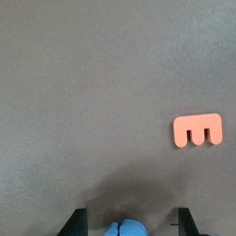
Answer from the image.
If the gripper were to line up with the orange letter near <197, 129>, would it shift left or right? right
